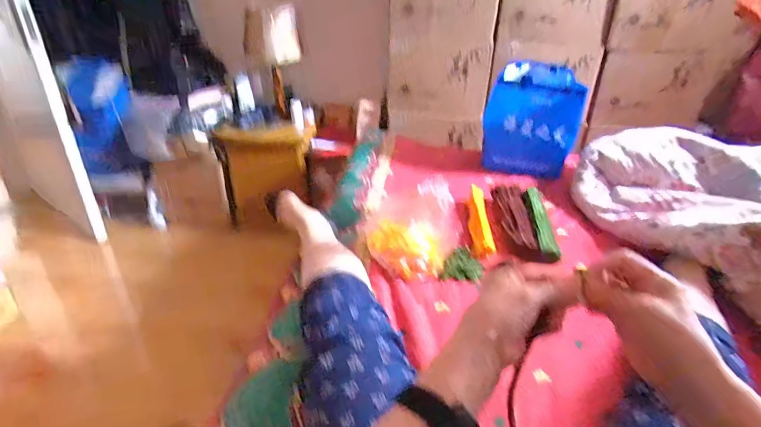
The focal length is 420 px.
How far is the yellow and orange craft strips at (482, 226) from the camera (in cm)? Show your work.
Edges: (471, 185), (487, 256)
Actual span: about 18.7 cm
Apparent span = sqrt((487 - 471)^2 + (256 - 185)^2) = 73 px
Depth = focal length * actual span / apparent span = 420 * 18.7 / 73 = 107.6 cm
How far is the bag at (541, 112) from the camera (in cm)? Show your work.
Edges: (536, 60), (536, 177)
Actual span: about 35.1 cm
Apparent span = 177 - 60 = 117 px
Depth = focal length * actual span / apparent span = 420 * 35.1 / 117 = 126.0 cm
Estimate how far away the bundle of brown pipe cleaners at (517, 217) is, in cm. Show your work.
Edges: (503, 185), (523, 246)
Actual span: about 16.1 cm
Apparent span = sqrt((523 - 503)^2 + (246 - 185)^2) = 64 px
Depth = focal length * actual span / apparent span = 420 * 16.1 / 64 = 105.7 cm
